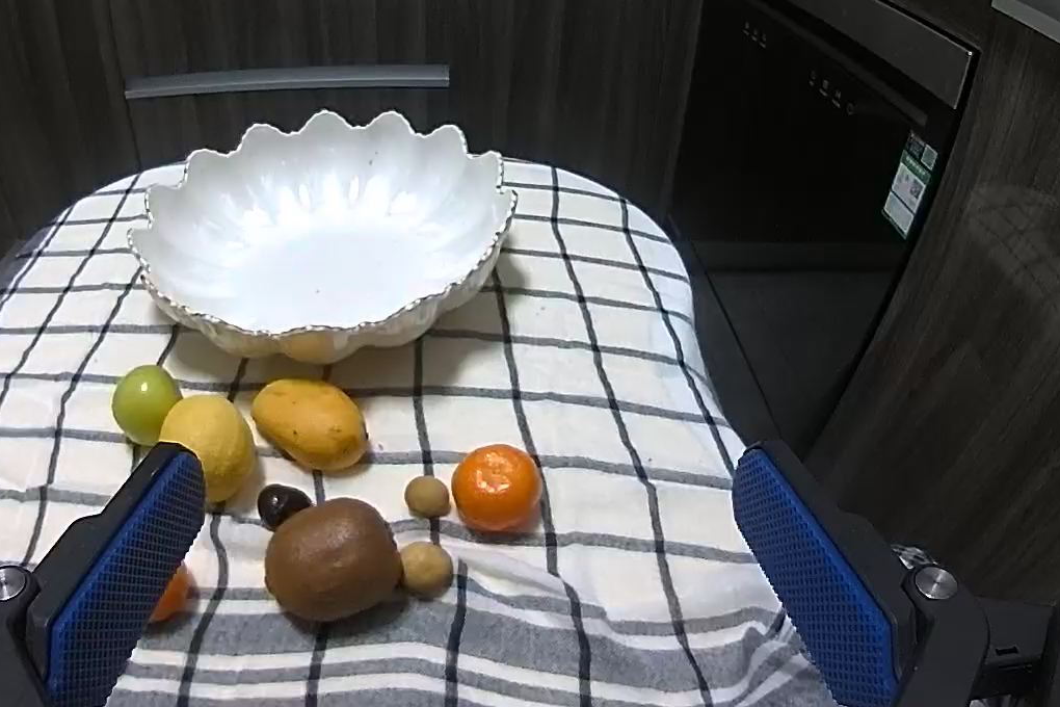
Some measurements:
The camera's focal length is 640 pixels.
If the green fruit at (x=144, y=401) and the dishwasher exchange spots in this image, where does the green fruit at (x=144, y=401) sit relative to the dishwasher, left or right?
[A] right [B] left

[A]

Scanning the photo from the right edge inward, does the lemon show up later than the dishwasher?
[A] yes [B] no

[A]

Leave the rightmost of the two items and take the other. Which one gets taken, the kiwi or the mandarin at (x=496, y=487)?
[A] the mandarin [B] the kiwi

[B]

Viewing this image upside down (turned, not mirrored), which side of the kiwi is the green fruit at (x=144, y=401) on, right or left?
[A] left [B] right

[B]

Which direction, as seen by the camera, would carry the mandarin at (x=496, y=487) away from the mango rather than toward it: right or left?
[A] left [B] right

[B]

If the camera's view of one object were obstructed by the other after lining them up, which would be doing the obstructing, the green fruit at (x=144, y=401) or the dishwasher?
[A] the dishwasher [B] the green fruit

[B]

